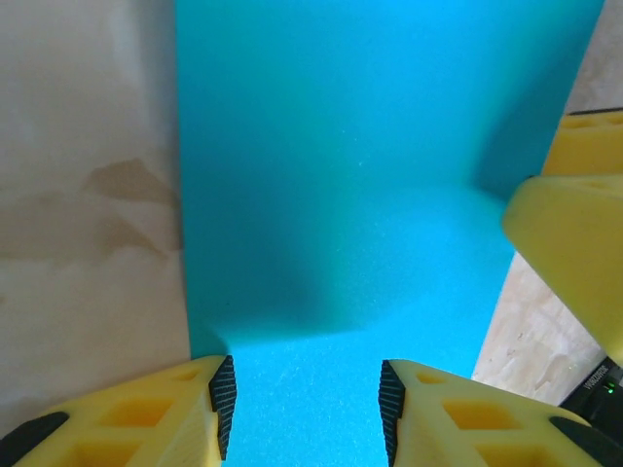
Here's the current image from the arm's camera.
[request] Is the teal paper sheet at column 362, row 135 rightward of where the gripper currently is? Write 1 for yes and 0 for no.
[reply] 1
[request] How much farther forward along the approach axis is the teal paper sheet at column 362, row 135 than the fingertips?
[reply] Roughly 0.6 inches ahead of the tips.
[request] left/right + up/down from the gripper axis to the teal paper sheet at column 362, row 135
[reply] It's 0.5 inches to the right and 2.2 inches up in the gripper's frame.
